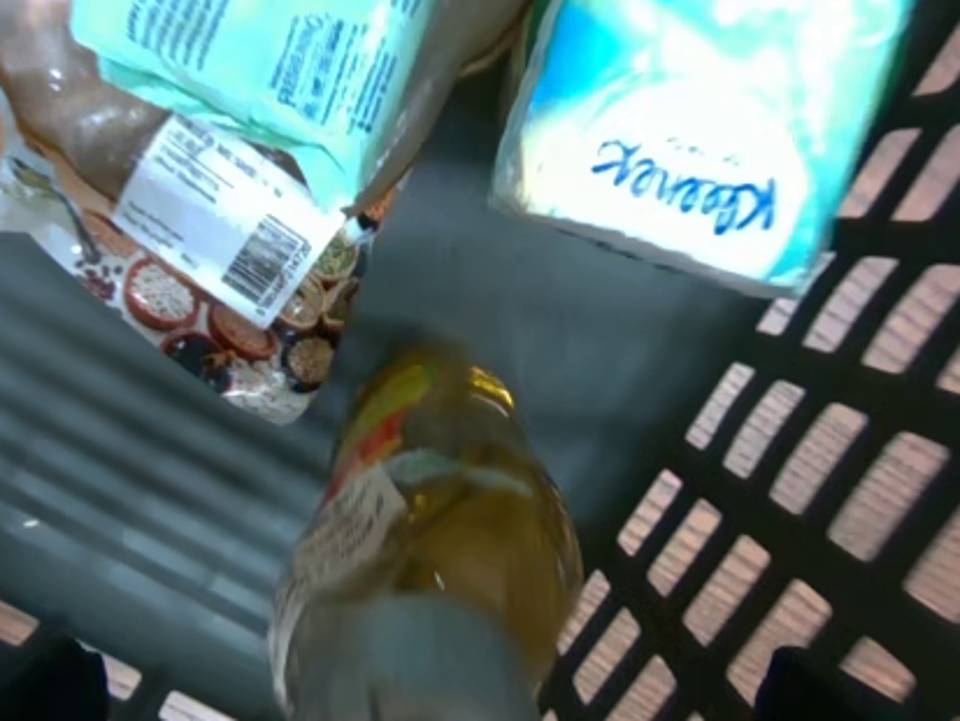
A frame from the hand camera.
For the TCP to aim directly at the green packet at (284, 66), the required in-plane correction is 29 mm to the left and 68 mm up.
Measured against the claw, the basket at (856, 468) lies right.
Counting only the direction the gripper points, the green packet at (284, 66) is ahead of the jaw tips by 107 mm.
